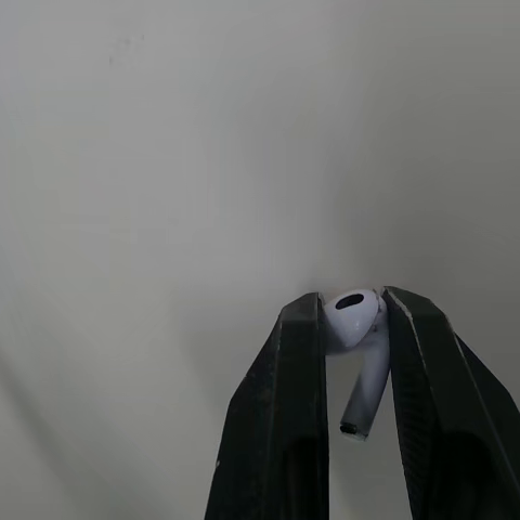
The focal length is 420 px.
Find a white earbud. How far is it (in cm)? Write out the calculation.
Pixel: (356, 314)
Edge pixels: (354, 290), (362, 439)
Apparent size = √((362 − 354)² + (439 − 290)²) = 149 px
True size ≈ 3.2 cm
Distance = focal length × true size ÷ apparent size = 420 × 3.2 ÷ 149 = 9.0 cm
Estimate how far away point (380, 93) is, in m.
0.095
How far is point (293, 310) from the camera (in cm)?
8.3
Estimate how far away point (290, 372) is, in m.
0.068
